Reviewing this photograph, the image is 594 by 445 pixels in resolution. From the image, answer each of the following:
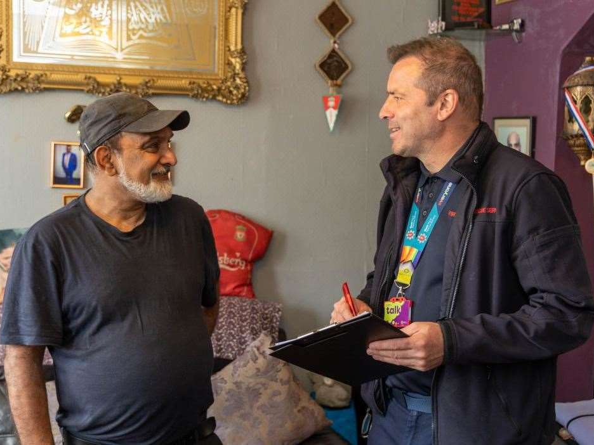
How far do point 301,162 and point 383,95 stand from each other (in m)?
0.56

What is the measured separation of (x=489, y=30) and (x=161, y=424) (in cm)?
261

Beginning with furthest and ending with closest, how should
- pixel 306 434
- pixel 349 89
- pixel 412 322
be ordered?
pixel 349 89
pixel 306 434
pixel 412 322

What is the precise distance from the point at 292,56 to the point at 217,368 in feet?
5.15

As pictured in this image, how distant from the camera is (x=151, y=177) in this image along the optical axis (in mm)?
1911

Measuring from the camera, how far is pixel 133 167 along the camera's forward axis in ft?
6.22

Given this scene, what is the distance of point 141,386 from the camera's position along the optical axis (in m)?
1.78

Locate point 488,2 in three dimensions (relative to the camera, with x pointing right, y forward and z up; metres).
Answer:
(0.98, 3.66, 1.13)

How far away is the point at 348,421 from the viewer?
3.41 meters

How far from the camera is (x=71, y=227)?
1812 mm

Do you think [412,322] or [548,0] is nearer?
[412,322]

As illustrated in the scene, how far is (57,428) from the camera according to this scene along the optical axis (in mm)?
2834

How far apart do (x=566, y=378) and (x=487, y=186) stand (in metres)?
2.02

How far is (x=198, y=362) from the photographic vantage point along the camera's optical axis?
1911mm

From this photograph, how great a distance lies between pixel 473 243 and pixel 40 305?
1.04 metres

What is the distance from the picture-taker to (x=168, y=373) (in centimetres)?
182

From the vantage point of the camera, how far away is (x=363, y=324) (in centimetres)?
152

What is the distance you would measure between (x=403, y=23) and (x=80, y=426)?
2.71 meters

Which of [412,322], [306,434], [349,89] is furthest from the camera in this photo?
[349,89]

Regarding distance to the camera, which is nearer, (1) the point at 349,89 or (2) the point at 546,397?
(2) the point at 546,397

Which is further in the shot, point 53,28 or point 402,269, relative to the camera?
point 53,28

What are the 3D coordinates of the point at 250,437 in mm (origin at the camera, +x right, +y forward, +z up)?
(-191, 2971, -895)

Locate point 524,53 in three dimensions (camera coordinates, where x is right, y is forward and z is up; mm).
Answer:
(1091, 3443, 811)
